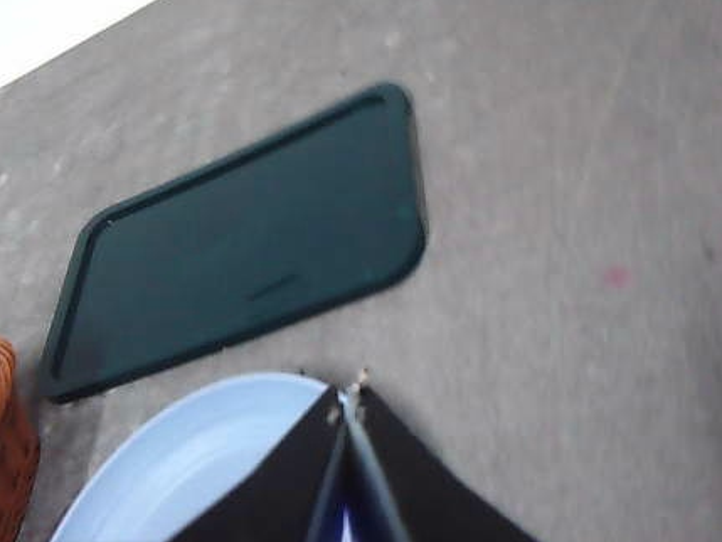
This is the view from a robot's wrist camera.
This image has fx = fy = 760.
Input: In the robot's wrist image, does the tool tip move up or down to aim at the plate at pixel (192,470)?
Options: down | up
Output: down
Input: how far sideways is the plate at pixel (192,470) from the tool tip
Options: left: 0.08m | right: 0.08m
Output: left: 0.08m
